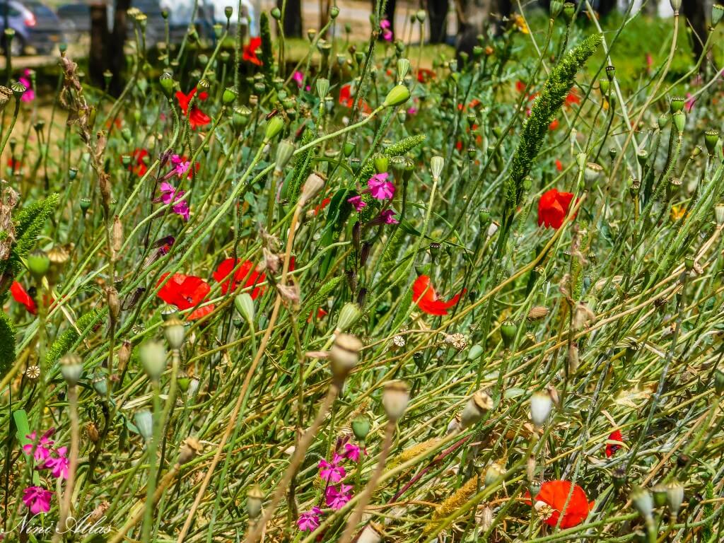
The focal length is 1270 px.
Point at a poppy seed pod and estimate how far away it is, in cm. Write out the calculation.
Pixel: (343, 355)
Edges: (336, 381), (351, 334)
Size in pixels = √((351 − 336)² + (381 − 334)²) = 49 px
True size ≈ 1.9 cm
Depth = focal length × true size ÷ size in pixels = 1270 × 1.9 ÷ 49 = 49.2 cm
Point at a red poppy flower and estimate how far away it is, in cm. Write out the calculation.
Pixel: (559, 503)
Edges: (525, 492), (587, 515)
Size in pixels = √((587 − 525)² + (515 − 492)²) = 66 px
True size ≈ 3.8 cm
Depth = focal length × true size ÷ size in pixels = 1270 × 3.8 ÷ 66 = 73.1 cm
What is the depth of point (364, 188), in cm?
79.0
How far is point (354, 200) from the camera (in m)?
0.782
